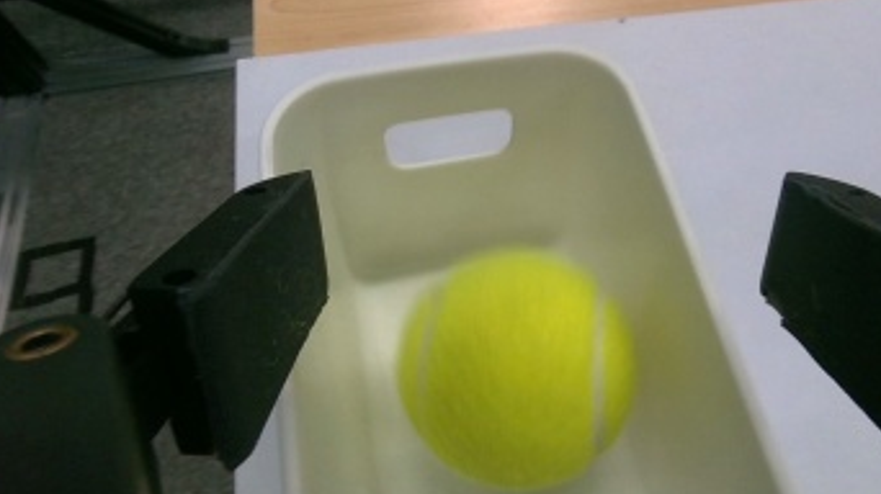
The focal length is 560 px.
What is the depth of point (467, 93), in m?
0.171
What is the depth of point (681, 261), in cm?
13.6
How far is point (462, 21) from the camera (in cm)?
33.4
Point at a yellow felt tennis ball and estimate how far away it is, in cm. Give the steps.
Position in the image: (519, 366)
Opposite edges: (435, 288), (599, 452)
Size in pixels = sqrt((599 - 435)^2 + (452 - 288)^2) = 232 px
True size ≈ 6.8 cm
Depth = focal length * true size / size in pixels = 560 * 6.8 / 232 = 16.4 cm
